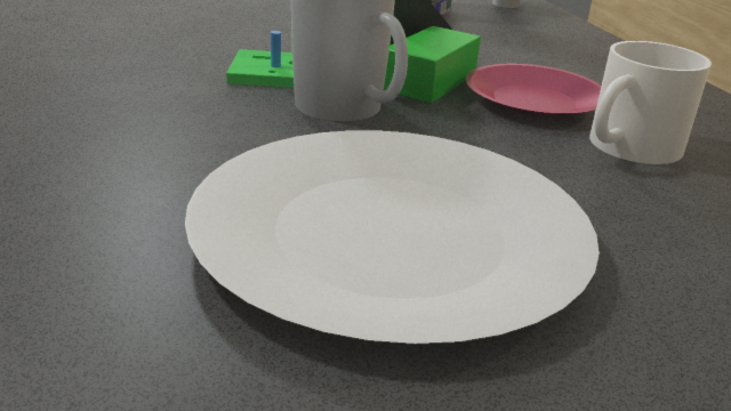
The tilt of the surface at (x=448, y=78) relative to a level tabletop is 90 degrees.
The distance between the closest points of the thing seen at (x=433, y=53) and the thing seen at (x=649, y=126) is 140 millimeters.
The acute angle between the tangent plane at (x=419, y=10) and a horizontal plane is 90 degrees.
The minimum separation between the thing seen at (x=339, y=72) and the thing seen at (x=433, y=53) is 17 millimeters.
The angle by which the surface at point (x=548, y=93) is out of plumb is 88 degrees.
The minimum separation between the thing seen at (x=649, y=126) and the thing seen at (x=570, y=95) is 8 millimeters.
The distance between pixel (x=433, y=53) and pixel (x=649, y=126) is 203 millimeters.
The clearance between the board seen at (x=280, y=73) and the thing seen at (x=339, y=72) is 9 millimeters.
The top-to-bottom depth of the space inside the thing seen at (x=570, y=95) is 13 millimeters.
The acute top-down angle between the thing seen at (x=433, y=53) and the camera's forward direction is 29 degrees.
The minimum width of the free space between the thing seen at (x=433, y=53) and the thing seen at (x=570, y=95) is 8 millimeters.
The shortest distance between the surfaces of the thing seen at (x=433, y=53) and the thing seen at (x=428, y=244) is 115 millimeters.
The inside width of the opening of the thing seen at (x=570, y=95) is 123 millimeters.
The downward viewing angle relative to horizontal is 29 degrees.
